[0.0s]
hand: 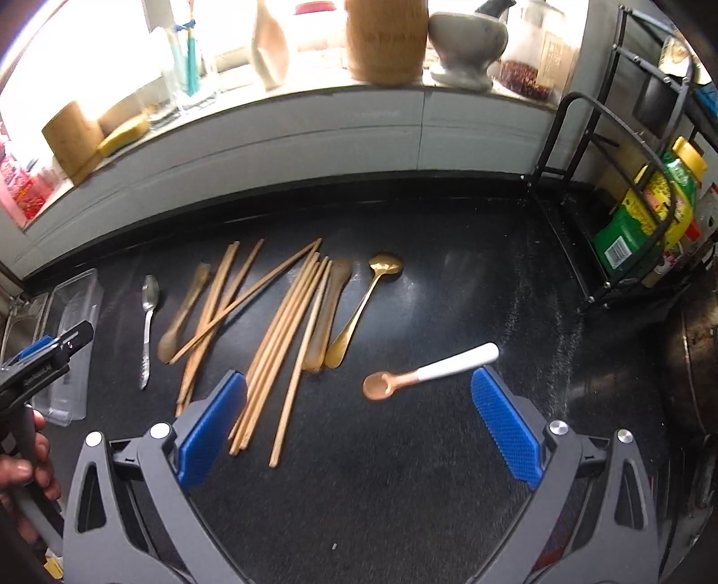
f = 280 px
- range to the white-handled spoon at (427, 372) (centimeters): 26.1
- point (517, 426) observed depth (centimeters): 7.0
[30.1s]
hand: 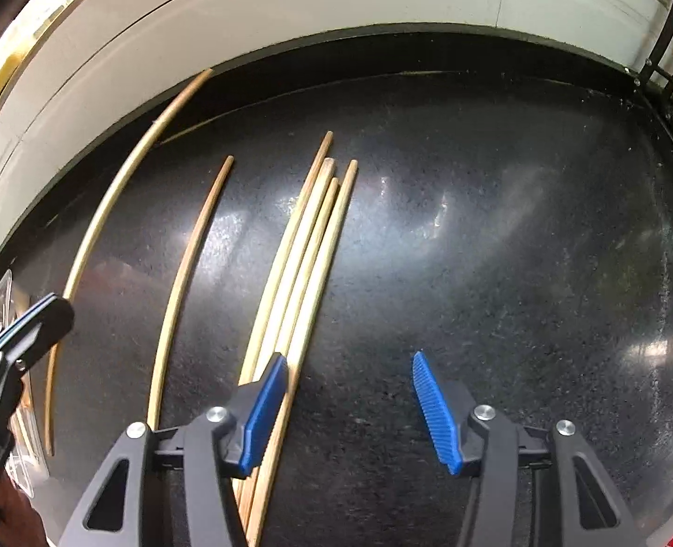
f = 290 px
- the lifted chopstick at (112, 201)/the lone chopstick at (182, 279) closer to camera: lifted chopstick
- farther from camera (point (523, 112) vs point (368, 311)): point (523, 112)
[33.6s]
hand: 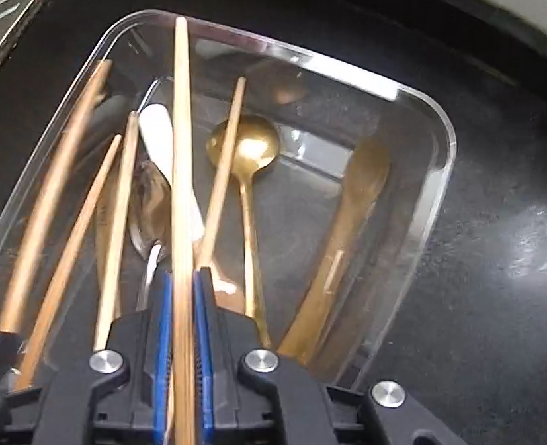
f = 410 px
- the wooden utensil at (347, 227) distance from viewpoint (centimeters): 21.5
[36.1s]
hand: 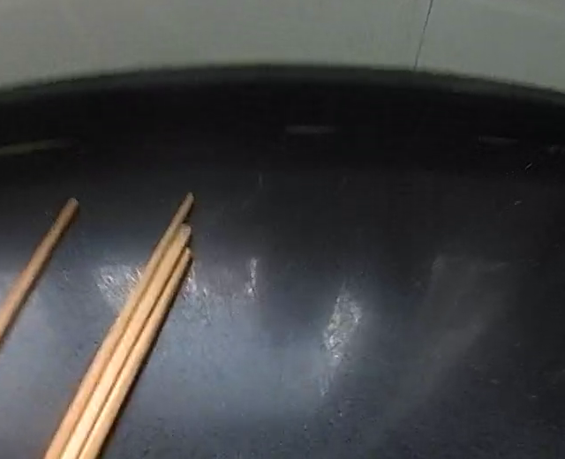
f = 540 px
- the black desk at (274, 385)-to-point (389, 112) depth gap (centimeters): 11.3
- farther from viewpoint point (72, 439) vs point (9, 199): point (9, 199)
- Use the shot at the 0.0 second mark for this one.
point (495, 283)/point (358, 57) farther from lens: point (495, 283)
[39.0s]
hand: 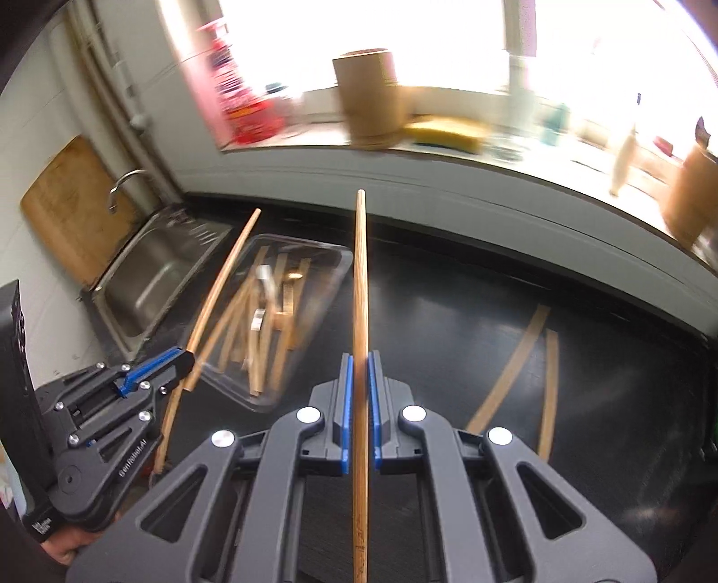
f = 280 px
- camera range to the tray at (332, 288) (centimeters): 39.5
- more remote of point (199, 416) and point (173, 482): point (199, 416)
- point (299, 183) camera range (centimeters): 48.0
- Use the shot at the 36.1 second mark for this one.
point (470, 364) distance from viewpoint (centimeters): 26.1
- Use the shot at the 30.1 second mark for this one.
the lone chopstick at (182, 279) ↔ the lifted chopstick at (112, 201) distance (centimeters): 6.5
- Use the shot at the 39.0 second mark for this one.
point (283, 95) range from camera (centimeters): 36.0
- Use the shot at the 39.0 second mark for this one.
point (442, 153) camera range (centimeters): 31.1
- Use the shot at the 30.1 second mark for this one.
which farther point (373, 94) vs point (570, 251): point (373, 94)
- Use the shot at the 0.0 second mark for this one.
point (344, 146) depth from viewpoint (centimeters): 31.9
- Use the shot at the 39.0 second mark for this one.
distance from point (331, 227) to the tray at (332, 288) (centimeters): 17.1
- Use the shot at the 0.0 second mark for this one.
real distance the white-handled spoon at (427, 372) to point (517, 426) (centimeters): 19.5
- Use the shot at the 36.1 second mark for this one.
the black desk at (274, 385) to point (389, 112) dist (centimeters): 20.4
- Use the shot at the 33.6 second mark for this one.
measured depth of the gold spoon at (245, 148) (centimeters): 22.6
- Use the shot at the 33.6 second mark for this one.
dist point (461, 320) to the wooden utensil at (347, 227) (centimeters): 8.6
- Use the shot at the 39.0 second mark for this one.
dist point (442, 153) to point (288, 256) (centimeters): 31.0
